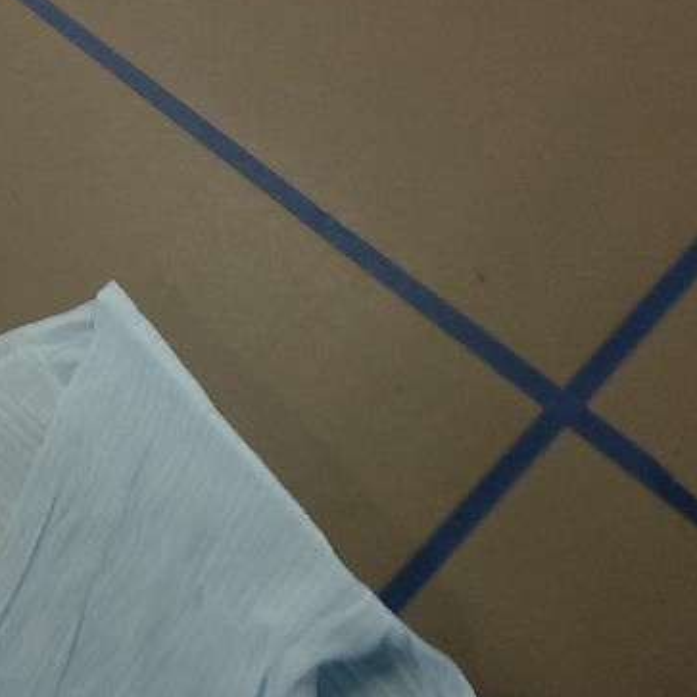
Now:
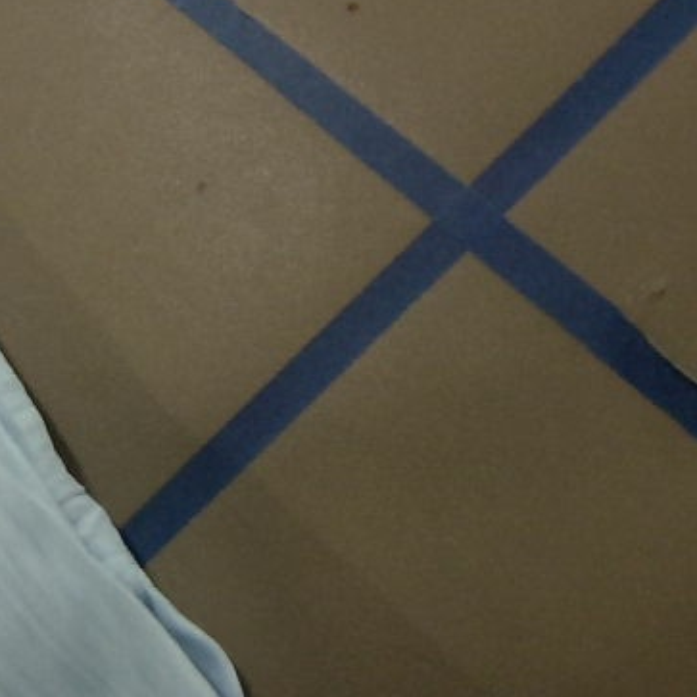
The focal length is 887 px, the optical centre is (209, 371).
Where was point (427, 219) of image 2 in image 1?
[540, 407]
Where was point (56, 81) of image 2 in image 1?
[295, 319]
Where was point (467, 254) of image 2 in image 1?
[566, 428]
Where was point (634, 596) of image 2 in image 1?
[676, 618]
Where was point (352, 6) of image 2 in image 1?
[480, 276]
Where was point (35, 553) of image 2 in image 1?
[335, 611]
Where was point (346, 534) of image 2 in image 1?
[512, 592]
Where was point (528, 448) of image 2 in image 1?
[611, 539]
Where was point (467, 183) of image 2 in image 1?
[562, 386]
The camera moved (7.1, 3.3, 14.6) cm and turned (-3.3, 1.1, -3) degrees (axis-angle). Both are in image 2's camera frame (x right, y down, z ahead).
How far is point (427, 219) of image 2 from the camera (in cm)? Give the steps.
Match in image 1: (540, 407)
Lens distortion: small
Corrected for the turn = (540, 407) rotated by (3.3, -1.1, 3) degrees = (519, 373)
Disparity in y = 373 - 219 = 154 px
Pixels from centre = 373 - 371 = 2 px
Depth = (focal length * move down - pixels from centre * move ahead) / disparity = (887 * 3.3 - 2 * 14.6) / 154 = (2927.1 - 29.2) / 154 = 2897.9 / 154 = 18.8 cm
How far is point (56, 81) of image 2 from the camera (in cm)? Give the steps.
Match in image 1: (295, 319)
Lens distortion: small
Corrected for the turn = (295, 319) rotated by (3.3, -1.1, 3) degrees = (282, 272)
Disparity in x = 282 - 56 = 226 px
Pixels from centre = 282 - 209 = 73 px
Depth = (focal length * move right - pixels from centre * move ahead) / disparity = (887 * 7.1 - 73 * 14.6) / 226 = (6297.7 - 1065.8) / 226 = 5231.9 / 226 = 23.1 cm
